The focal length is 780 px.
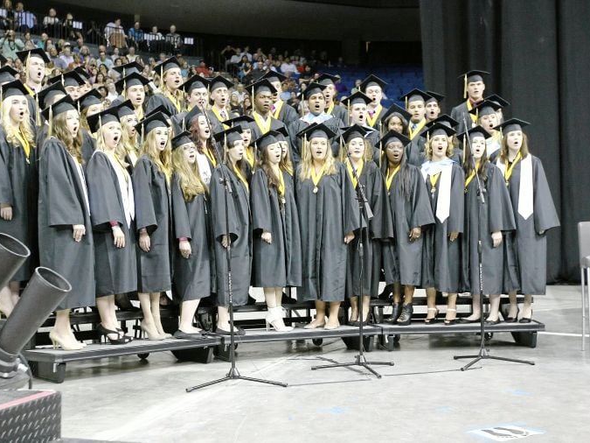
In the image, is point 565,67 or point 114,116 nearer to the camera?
point 114,116

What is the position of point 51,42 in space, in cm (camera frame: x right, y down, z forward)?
(-514, -376, 1634)

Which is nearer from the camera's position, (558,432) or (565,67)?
(558,432)

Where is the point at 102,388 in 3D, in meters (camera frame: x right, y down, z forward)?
(-1.24, 1.07, 5.00)

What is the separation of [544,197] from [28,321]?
4927 mm

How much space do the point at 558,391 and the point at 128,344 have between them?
9.48ft

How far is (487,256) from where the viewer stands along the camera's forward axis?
6.57 m

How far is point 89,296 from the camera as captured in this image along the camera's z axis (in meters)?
5.29

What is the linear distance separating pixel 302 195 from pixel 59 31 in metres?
14.0

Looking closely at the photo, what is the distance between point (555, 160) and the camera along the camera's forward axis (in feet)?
37.1

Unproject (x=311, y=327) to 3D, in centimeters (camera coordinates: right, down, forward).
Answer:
(14, 87, 635)

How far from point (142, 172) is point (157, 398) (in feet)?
6.02

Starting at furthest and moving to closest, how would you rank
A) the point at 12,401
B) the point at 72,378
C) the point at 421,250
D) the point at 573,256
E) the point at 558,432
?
1. the point at 573,256
2. the point at 421,250
3. the point at 72,378
4. the point at 558,432
5. the point at 12,401

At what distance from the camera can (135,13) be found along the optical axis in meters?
21.6

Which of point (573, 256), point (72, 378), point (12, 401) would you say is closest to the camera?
point (12, 401)

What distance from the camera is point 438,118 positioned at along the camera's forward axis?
6.81 meters

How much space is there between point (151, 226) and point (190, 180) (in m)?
0.48

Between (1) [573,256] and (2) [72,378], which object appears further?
(1) [573,256]

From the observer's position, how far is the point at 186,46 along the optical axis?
884 inches

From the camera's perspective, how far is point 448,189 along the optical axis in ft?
21.6

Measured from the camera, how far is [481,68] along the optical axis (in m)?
12.1

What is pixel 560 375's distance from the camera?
5.27 m

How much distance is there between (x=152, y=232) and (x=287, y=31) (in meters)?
18.9
